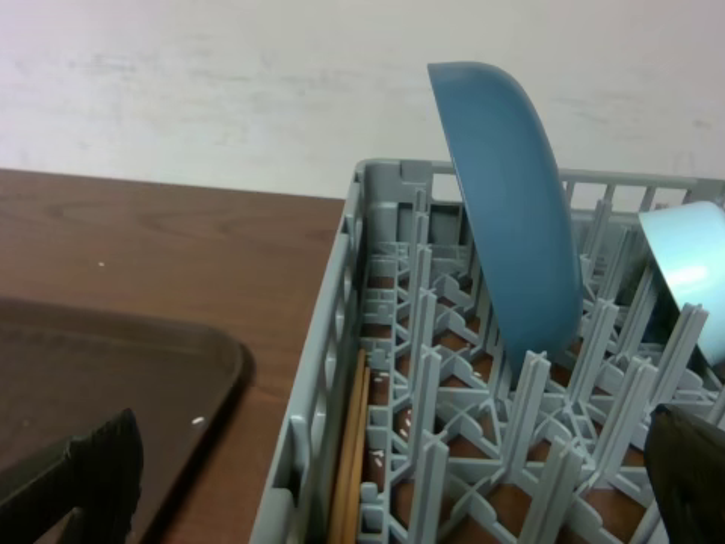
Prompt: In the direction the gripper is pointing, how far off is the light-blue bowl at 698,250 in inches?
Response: about 8.6 inches

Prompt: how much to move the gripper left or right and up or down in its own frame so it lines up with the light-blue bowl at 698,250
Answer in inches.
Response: right by 7.5 inches, then down by 1.8 inches

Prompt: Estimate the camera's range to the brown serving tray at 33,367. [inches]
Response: about 13.0 inches

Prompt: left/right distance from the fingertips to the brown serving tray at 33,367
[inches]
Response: left by 9.8 inches

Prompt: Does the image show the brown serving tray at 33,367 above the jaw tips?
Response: yes

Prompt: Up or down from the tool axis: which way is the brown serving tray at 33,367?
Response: down

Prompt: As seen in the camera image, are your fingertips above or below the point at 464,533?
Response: above

